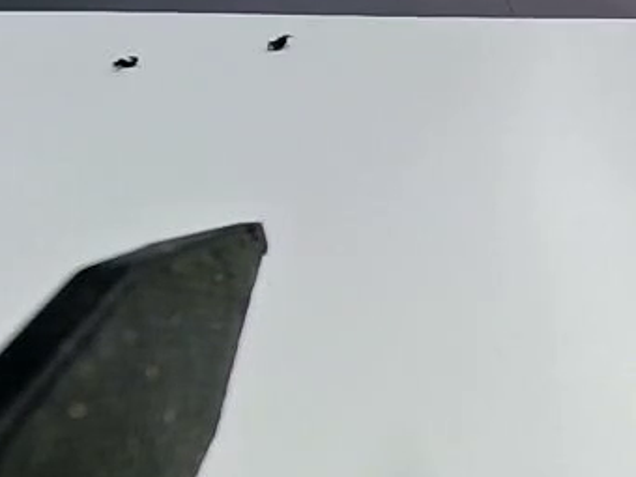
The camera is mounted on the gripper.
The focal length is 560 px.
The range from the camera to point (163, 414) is 7 cm.
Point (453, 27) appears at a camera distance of 42 cm.
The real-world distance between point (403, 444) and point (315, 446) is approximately 3 cm.
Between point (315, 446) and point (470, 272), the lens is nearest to point (315, 446).
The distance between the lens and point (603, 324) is 21 cm.
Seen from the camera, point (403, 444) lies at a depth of 19 cm.
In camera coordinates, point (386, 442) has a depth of 19 cm.
